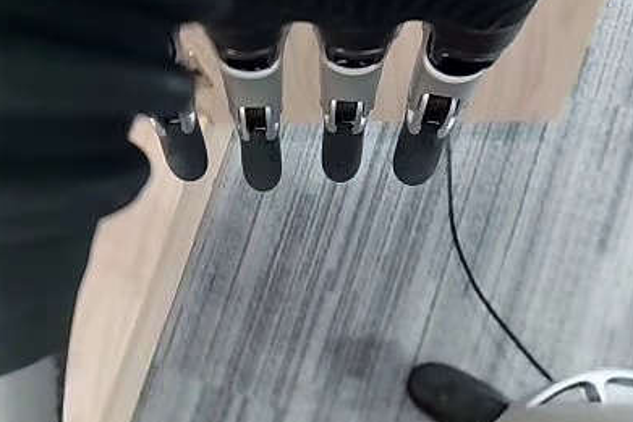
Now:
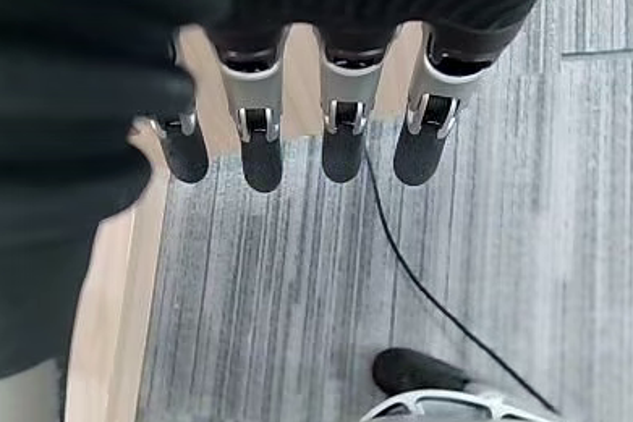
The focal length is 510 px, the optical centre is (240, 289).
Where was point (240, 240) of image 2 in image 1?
[288, 215]
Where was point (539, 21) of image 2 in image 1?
out of view
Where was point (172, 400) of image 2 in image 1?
[187, 362]
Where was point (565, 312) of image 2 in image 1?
[607, 363]
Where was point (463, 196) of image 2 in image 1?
[529, 221]
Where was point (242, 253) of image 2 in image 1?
[285, 231]
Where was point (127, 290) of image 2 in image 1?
[164, 245]
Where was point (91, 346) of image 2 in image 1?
[118, 293]
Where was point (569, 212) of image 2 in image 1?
out of view
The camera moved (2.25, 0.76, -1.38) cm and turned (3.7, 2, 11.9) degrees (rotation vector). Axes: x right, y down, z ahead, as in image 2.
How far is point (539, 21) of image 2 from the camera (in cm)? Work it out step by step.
Match in image 1: out of view, so can't triangulate
Estimated depth: about 64.1 cm
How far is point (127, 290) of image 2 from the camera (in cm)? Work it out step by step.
Match in image 1: (164, 245)
Lens distortion: small
With the camera's turn undone = (164, 245) rotated by (-3.7, -2, -11.9) degrees = (142, 296)
Shift in x = 142 - 127 = 15 px
Pixels from centre = 142 - 240 = -98 px
Depth = (focal length * move right - pixels from centre * move ahead) / shift = (510 * 2.25 - (-98) * (-1.38)) / 15 = (1147.5 - 135.24) / 15 = 1012.26 / 15 = 67.5 cm
